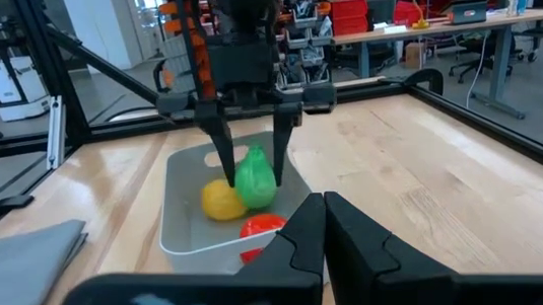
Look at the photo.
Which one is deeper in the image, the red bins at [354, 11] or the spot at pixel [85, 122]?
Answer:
the red bins at [354, 11]
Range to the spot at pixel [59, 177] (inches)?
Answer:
22.1 inches
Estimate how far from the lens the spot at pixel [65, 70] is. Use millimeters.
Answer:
640 millimeters
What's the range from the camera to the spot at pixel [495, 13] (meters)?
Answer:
2.271 meters
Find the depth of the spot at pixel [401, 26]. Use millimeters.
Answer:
2201 millimeters
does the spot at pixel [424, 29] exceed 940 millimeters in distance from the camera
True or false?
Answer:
true
